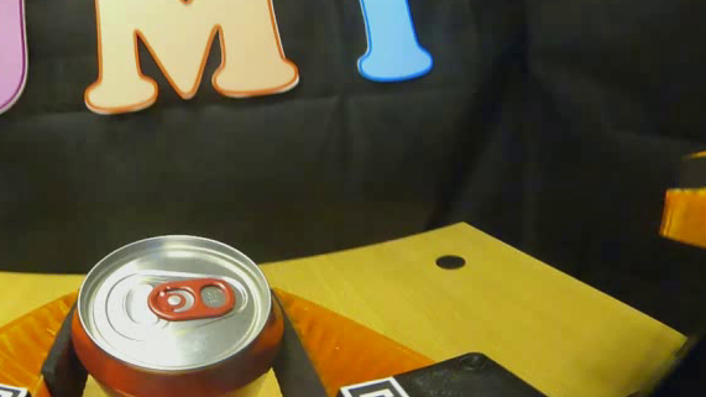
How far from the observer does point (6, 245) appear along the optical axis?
494mm

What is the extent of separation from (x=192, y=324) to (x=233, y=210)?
1.903ft

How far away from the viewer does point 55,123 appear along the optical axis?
1.533 ft

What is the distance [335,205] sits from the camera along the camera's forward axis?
2.441ft

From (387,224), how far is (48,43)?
70.3 centimetres

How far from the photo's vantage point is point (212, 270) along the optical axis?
0.120 m

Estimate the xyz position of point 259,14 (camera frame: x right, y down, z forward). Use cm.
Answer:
(-13.5, -33.5, 56.1)

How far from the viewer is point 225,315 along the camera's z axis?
0.109m

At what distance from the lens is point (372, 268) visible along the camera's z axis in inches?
26.03

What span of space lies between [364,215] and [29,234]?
61.3cm

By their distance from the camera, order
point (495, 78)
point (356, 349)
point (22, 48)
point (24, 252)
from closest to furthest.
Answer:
point (356, 349) < point (22, 48) < point (24, 252) < point (495, 78)

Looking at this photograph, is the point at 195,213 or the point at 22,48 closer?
the point at 22,48

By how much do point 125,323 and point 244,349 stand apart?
0.035 metres

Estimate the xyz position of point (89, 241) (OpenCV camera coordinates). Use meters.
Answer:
(-0.432, 0.104, 0.563)

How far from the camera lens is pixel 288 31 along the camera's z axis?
0.594m

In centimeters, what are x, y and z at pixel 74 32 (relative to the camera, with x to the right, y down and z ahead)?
(-40.6, -28.1, 43.4)

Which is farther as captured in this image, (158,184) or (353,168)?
(353,168)

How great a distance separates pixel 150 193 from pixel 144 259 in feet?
1.762

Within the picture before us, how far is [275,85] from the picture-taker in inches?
24.16

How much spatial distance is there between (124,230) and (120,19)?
1.327ft

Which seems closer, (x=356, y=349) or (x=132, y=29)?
(x=356, y=349)

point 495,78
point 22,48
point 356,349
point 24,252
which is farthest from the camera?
point 495,78

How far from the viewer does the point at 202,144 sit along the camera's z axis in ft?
1.938
